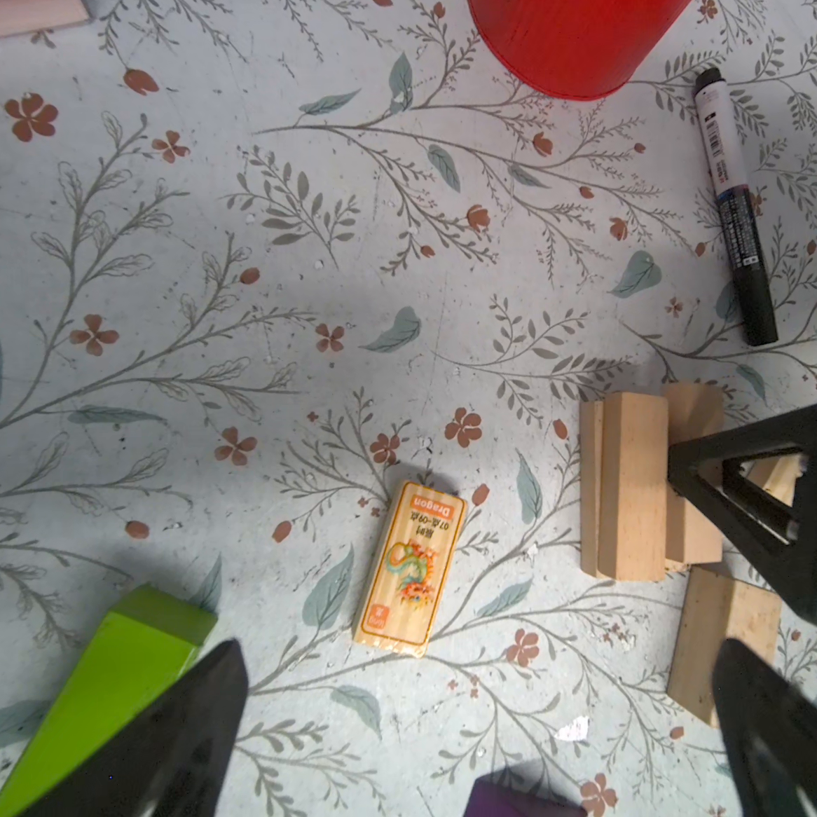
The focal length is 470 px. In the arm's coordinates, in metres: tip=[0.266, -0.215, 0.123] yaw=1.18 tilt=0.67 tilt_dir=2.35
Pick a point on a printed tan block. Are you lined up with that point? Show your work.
Printed tan block: at (414, 567)
Going straight down, the gripper lands at: (401, 572)
Offset right in the image ≈ 0.005 m
Offset up in the image ≈ 0.002 m
Image right, in the arm's axes = (cos(yaw), sin(yaw)) = (cos(1.18), sin(1.18)) = (0.381, 0.925)
Image up, in the arm's axes = (-sin(yaw), cos(yaw)) = (-0.925, 0.381)
Move = offset right × image right + offset up × image up = 0.005 × (0.381, 0.925) + 0.002 × (-0.925, 0.381) = (0.000, 0.005) m
Goal = tip + move = (0.266, -0.215) + (0.000, 0.005) = (0.266, -0.210) m
Distance to move = √(0.000² + 0.005²) = 0.005 m
Lined up (within 0.02 m)? 0.005 < 0.02, so yes
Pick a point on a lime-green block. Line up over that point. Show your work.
Lime-green block: at (118, 677)
Going straight down, the gripper lands at: (401, 572)
Offset right in the image ≈ -0.089 m
Offset up in the image ≈ -0.021 m
Image right, in the arm's axes = (cos(yaw), sin(yaw)) = (cos(1.18), sin(1.18)) = (0.381, 0.925)
Image up, in the arm's axes = (-sin(yaw), cos(yaw)) = (-0.925, 0.381)
Move = offset right × image right + offset up × image up = -0.089 × (0.381, 0.925) + (-0.021) × (-0.925, 0.381) = (-0.014, -0.090) m
Goal = tip + move = (0.266, -0.215) + (-0.014, -0.090) = (0.252, -0.305) m
Distance to move = √((-0.014)² + (-0.090)²) = 0.091 m
Lined up to begin with (within 0.02 m)? 0.091 ≥ 0.02, so no
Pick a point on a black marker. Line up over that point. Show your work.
Black marker: at (733, 211)
Going straight down, the gripper lands at: (401, 572)
Offset right in the image ≈ 0.176 m
Offset up in the image ≈ 0.168 m
Image right, in the arm's axes = (cos(yaw), sin(yaw)) = (cos(1.18), sin(1.18)) = (0.381, 0.925)
Image up, in the arm's axes = (-sin(yaw), cos(yaw)) = (-0.925, 0.381)
Move = offset right × image right + offset up × image up = 0.176 × (0.381, 0.925) + 0.168 × (-0.925, 0.381) = (-0.088, 0.227) m
Goal = tip + move = (0.266, -0.215) + (-0.088, 0.227) = (0.178, 0.012) m
Distance to move = √((-0.088)² + 0.227²) = 0.243 m
Lined up to begin with (within 0.02 m)? 0.243 ≥ 0.02, so no
